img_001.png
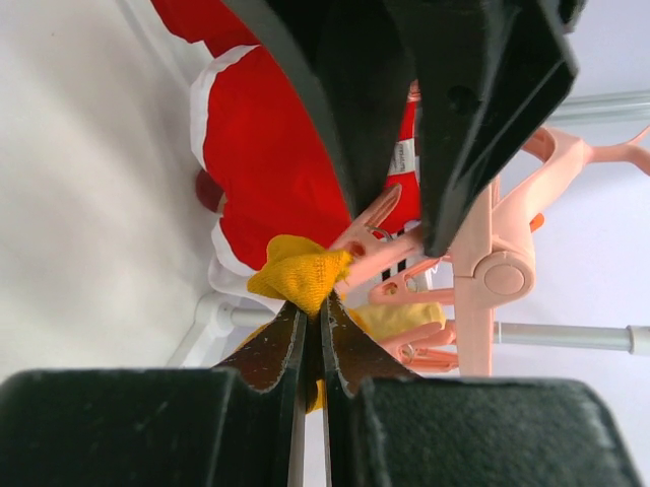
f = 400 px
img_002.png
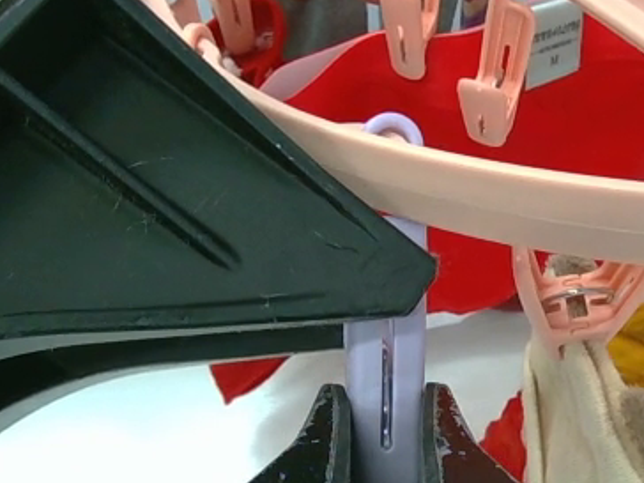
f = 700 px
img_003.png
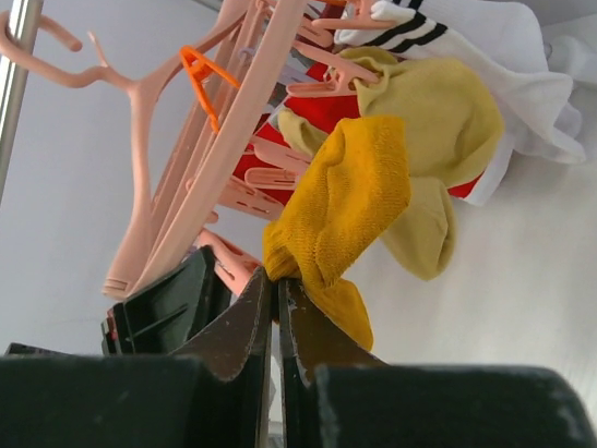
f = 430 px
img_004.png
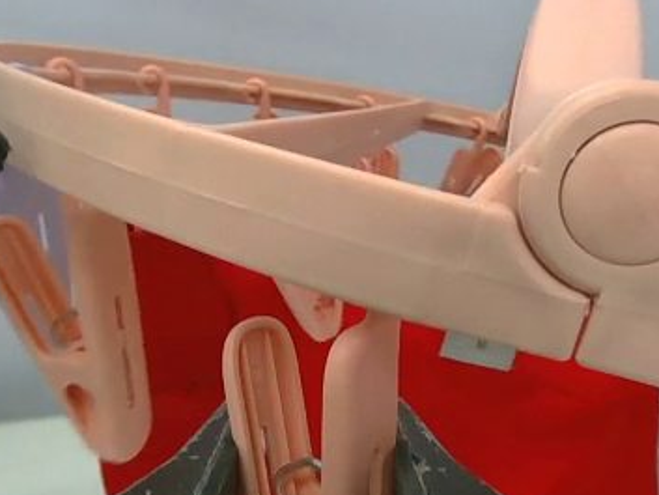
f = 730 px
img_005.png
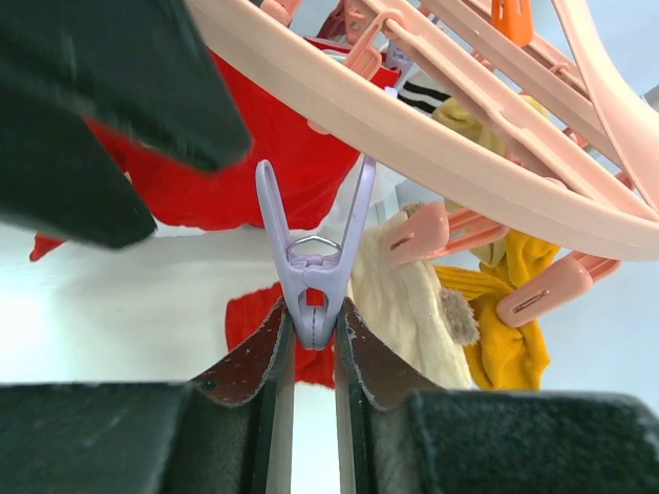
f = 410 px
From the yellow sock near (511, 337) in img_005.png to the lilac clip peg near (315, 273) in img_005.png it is 126 mm.
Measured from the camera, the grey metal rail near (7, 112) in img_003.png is 331 mm away.
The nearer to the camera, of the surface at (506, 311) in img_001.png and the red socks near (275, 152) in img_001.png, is the red socks near (275, 152) in img_001.png.
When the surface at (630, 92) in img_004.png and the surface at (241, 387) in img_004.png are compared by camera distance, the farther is the surface at (241, 387) in img_004.png.
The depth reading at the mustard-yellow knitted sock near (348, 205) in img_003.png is 133 mm.
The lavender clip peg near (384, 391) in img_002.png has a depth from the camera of 133 mm.
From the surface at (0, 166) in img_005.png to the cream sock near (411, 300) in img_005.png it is 156 mm.
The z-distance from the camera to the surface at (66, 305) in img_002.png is 120 mm.
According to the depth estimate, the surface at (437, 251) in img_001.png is 151 mm from the camera.
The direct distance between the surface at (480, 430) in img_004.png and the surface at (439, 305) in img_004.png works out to 234 mm.
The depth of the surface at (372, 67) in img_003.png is 259 mm.
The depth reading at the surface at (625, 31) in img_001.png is 541 mm.
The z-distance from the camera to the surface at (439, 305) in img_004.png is 91 mm.
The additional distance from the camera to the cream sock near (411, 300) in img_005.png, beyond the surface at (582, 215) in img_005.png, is 72 mm.
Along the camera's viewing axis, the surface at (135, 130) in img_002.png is 129 mm out.
